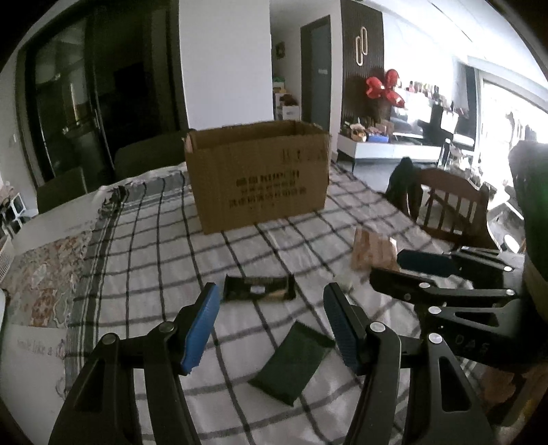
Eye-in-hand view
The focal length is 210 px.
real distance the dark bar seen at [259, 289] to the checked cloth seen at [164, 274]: 149 millimeters
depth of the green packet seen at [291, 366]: 179 millimeters
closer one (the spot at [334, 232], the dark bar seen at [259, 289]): The dark bar seen at [259, 289]
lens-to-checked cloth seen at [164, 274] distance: 285 millimeters
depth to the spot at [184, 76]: 975 millimeters
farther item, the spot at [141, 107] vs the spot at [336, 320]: The spot at [141, 107]
